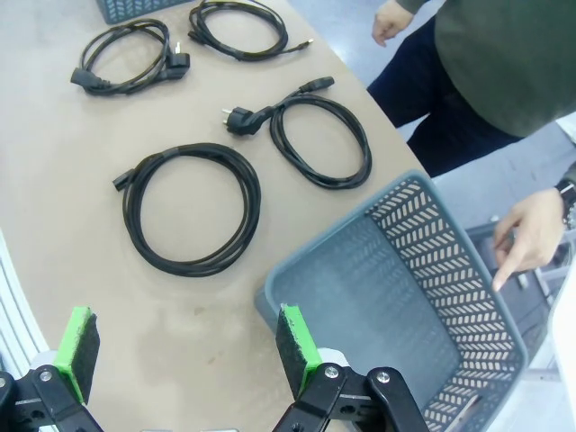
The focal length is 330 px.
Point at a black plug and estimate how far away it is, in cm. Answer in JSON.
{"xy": [243, 121], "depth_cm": 43.5}
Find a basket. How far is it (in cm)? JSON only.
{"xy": [391, 290], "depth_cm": 42.7}
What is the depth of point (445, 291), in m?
0.403
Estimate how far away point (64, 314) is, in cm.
34.7
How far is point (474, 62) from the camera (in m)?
0.457
